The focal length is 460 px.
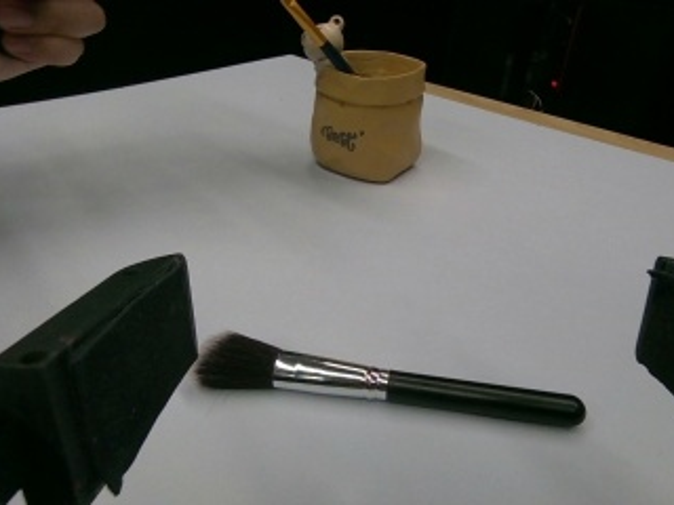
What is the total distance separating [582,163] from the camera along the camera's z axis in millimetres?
357

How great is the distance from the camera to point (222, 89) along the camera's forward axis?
0.537 meters

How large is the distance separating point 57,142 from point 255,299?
0.292 metres

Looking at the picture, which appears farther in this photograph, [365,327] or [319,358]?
[365,327]

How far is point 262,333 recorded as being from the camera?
0.216 meters

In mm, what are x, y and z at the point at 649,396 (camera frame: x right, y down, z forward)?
(127, 59, 175)

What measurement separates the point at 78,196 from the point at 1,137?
0.157 metres

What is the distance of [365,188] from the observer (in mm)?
331

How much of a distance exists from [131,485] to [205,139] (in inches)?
12.37

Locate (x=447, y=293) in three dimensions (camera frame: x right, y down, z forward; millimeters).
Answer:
(57, 21, 233)

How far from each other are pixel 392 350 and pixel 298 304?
0.056 meters

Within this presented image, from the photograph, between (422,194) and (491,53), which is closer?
(422,194)

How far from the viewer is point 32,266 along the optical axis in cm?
26.7

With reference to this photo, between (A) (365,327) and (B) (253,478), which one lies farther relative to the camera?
(A) (365,327)

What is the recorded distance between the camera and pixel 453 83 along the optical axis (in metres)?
1.516

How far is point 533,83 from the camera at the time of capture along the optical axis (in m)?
1.820

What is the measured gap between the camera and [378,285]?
24.1 centimetres
